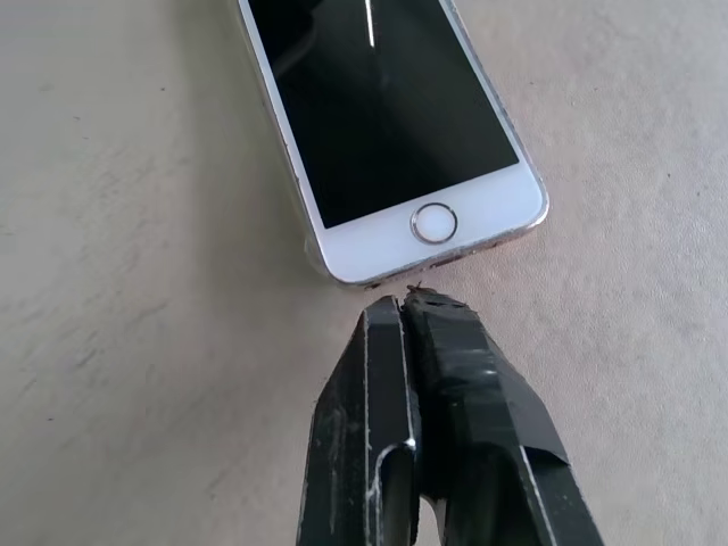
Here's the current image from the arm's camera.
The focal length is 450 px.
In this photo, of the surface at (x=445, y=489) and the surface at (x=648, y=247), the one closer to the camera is the surface at (x=445, y=489).
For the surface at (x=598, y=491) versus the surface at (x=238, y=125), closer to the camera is the surface at (x=598, y=491).
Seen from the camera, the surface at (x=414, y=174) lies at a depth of 11.3 centimeters.
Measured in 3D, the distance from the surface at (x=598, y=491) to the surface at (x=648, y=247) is 6.5 centimeters.
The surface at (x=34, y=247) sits 12.4 centimeters from the camera.
